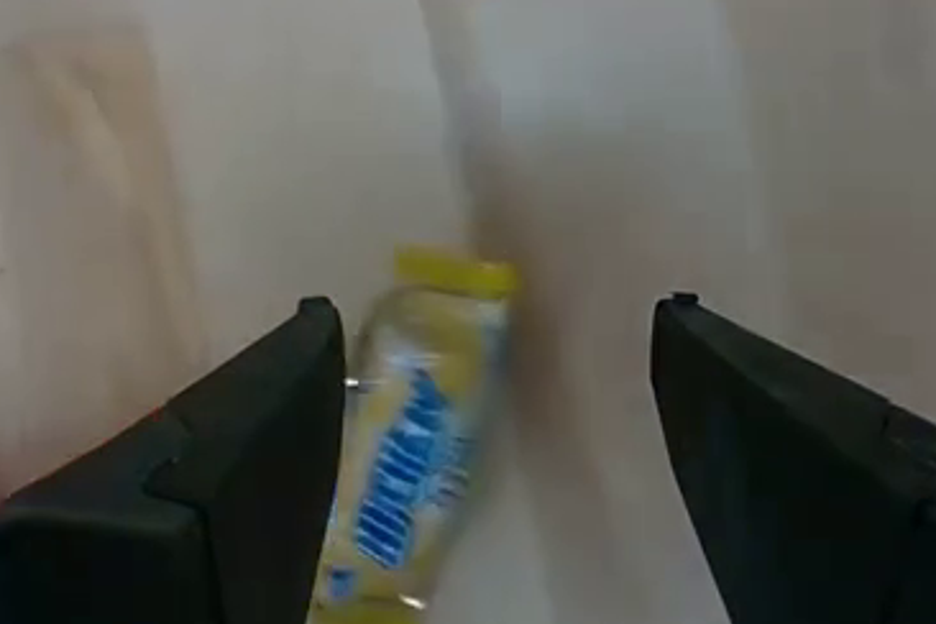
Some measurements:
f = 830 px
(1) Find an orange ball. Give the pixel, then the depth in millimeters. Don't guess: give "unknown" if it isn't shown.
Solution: unknown
(2) Find the yellow candy. Give the pixel, then the depth in millimeters. Don't guess: give "unknown" if it isn't shown.
Solution: [407, 464], 117 millimetres
